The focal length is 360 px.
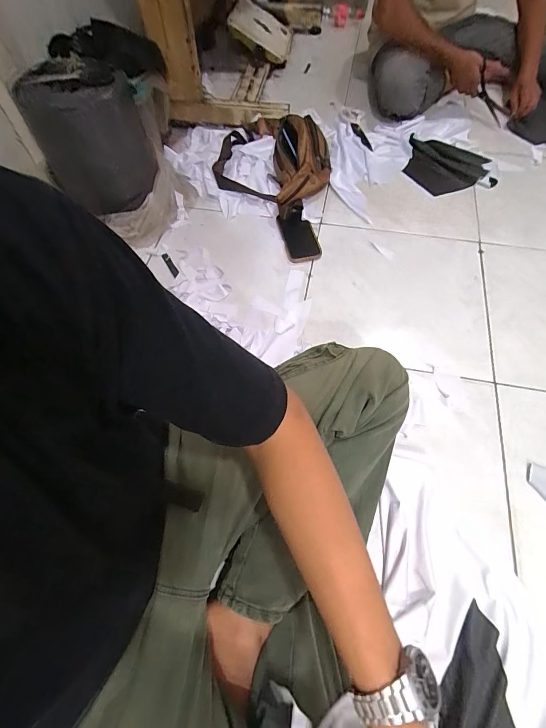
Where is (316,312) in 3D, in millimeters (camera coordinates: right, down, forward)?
(98, -115, 793)

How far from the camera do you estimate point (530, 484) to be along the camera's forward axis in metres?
0.60

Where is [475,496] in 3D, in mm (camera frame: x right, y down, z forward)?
(336, 221, 590)

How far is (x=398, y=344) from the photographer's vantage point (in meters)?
0.74

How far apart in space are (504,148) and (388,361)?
0.98 metres

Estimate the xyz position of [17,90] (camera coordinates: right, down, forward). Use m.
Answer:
(-0.541, -0.581, 0.755)

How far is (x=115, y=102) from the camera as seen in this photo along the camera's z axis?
31.74 inches

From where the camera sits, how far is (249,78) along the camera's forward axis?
136.8 centimetres

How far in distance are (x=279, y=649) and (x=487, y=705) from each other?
10.75 inches

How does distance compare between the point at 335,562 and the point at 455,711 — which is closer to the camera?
the point at 335,562

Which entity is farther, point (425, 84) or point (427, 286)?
point (425, 84)

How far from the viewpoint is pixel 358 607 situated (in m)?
0.28

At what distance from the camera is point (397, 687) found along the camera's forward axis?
0.850 ft

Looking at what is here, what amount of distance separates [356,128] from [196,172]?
56.2cm

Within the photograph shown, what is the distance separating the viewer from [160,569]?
1.388 ft

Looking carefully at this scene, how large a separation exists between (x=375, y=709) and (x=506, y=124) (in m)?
1.48

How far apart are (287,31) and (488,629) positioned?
2.22 meters

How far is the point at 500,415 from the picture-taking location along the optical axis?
2.194ft

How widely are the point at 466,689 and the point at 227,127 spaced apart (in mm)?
1420

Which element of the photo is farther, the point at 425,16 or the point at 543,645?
the point at 425,16

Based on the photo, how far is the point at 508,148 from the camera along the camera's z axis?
1051mm

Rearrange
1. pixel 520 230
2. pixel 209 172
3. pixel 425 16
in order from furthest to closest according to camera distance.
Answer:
pixel 425 16, pixel 209 172, pixel 520 230

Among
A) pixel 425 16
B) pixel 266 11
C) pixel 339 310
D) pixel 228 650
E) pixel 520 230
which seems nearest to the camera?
pixel 228 650
